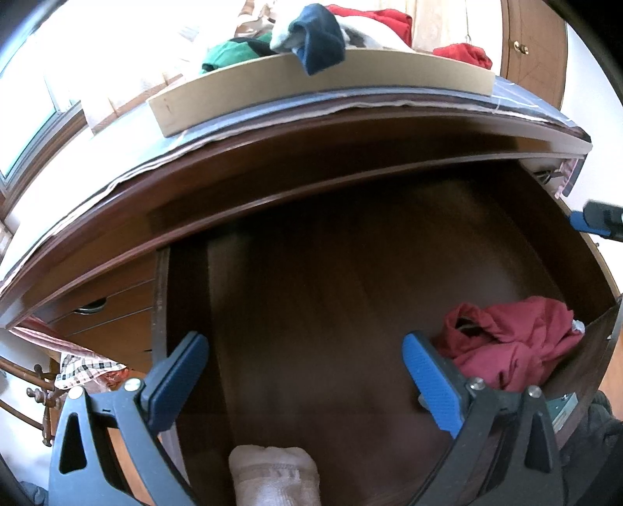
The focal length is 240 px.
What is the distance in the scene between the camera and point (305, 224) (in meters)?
0.264

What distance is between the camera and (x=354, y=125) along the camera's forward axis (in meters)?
0.107

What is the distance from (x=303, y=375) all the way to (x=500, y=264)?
0.803ft

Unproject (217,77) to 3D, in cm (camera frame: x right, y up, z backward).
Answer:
(-5.2, 11.2, -10.1)

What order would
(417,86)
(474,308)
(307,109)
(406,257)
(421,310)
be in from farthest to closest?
(406,257) > (421,310) > (474,308) > (417,86) > (307,109)

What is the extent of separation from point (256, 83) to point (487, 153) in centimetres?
20.1

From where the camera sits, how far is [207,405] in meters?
0.137

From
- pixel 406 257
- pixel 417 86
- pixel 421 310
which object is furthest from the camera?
pixel 406 257

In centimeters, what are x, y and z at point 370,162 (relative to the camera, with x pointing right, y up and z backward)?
(4.2, 6.7, -14.0)

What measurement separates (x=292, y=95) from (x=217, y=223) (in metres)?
0.098

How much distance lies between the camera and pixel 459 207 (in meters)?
0.260

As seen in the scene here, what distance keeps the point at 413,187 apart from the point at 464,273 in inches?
5.50

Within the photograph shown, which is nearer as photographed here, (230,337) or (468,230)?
(230,337)

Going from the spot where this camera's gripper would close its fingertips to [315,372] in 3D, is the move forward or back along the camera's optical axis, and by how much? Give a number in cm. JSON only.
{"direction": "forward", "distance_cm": 4.4}

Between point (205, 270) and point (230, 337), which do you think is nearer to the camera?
point (230, 337)

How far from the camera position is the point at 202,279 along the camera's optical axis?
0.218 m

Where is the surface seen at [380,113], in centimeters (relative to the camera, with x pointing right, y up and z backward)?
(4.2, 8.4, -10.7)

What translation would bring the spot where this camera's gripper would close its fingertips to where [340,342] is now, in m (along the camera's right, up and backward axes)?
(0.029, -0.028, -0.056)

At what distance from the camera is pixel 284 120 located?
0.103 meters

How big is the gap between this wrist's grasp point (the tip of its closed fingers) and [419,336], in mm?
64

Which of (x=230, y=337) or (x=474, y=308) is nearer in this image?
(x=474, y=308)

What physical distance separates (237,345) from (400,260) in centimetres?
17.4

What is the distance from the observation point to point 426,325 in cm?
18.4

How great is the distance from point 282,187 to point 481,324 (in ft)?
0.609

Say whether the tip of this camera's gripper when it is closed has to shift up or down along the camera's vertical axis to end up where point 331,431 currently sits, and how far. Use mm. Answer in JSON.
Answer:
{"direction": "down", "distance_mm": 88}

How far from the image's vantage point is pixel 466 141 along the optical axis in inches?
5.34

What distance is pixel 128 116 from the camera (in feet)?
0.995
